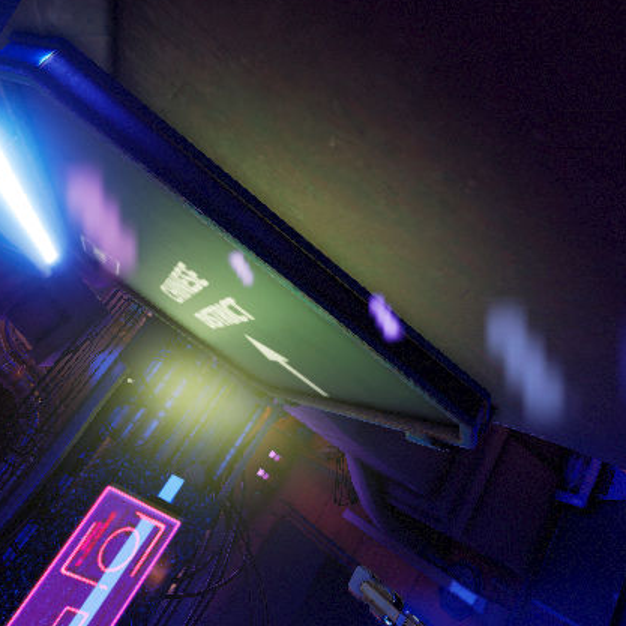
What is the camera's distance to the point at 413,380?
431cm

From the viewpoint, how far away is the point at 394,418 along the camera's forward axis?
6398mm

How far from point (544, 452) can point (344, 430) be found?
28.8 feet

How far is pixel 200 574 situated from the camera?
120 feet

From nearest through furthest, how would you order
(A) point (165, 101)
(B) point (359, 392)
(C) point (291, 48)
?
(C) point (291, 48), (A) point (165, 101), (B) point (359, 392)

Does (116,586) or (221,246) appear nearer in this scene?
(221,246)

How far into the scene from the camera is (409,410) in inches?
229

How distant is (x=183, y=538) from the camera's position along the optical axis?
14.1 meters

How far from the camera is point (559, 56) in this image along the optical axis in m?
2.01

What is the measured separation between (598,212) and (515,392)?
3.09 m

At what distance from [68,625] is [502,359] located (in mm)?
13365

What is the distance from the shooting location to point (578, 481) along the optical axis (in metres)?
18.4

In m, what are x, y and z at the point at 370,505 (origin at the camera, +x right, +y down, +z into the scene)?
(2.29, 7.72, 19.94)

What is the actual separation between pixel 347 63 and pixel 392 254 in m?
1.87

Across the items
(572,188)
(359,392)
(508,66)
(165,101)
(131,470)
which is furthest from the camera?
(131,470)

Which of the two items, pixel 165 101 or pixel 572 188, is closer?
pixel 572 188

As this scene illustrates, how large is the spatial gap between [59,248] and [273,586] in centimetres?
2519

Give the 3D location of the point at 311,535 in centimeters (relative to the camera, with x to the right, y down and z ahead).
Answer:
(-13, 1346, 3004)

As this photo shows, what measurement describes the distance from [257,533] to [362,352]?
3344cm

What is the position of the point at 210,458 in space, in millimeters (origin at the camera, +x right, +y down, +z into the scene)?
(-3143, 4418, 14900)

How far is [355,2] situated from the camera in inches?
90.9

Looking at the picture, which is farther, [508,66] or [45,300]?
[45,300]

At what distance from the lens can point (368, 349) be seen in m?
4.20
